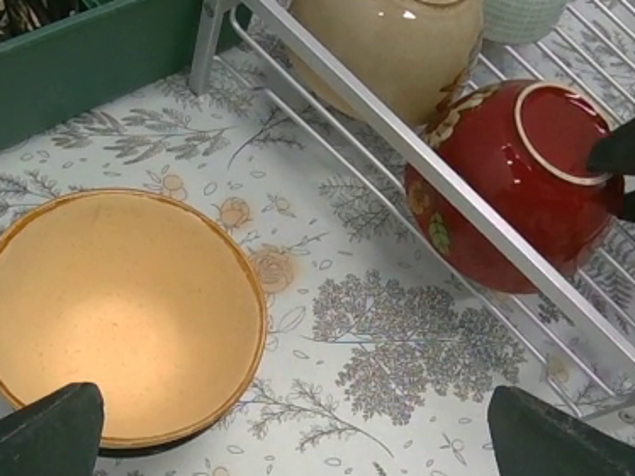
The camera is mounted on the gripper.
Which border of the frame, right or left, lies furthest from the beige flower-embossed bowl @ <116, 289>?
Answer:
Right.
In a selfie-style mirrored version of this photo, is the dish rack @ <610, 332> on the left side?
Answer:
Yes.
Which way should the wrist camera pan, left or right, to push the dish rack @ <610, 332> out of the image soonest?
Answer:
Left.
